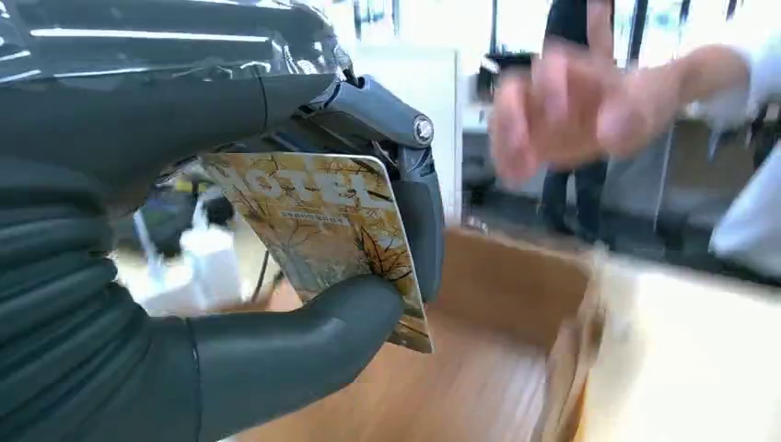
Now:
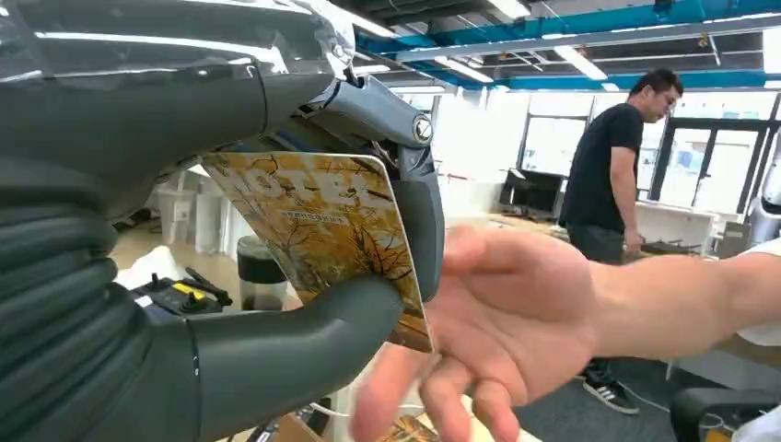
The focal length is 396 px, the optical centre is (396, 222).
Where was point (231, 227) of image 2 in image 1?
hidden
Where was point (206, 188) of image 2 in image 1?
hidden
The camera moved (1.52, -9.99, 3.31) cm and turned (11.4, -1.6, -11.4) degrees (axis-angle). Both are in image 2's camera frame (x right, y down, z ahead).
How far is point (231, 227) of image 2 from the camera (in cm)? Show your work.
In image 1: hidden, so can't triangulate
Depth by eye ≈ 95.3 cm
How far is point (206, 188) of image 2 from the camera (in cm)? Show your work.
In image 1: hidden, so can't triangulate
Depth by eye ≈ 96.0 cm
